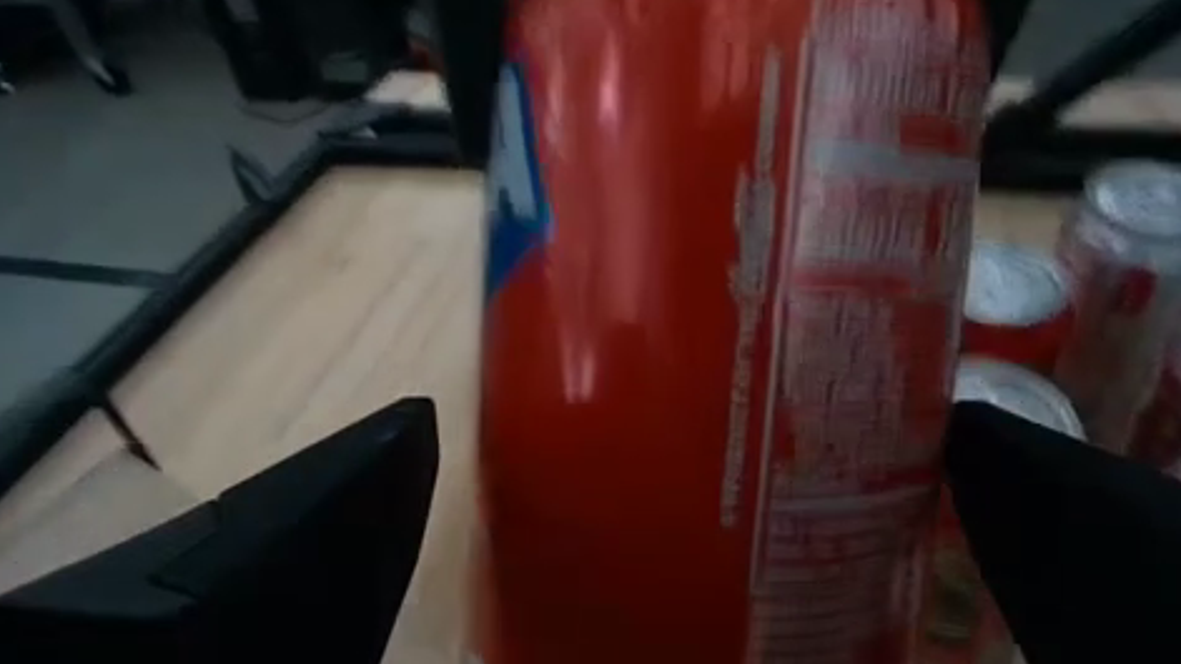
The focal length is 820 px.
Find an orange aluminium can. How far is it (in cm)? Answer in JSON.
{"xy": [745, 91], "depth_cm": 7.9}
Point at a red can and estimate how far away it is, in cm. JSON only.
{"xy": [1016, 291], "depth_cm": 28.9}
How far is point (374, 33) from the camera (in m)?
2.678
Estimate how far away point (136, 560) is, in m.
0.063
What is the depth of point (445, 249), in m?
0.572
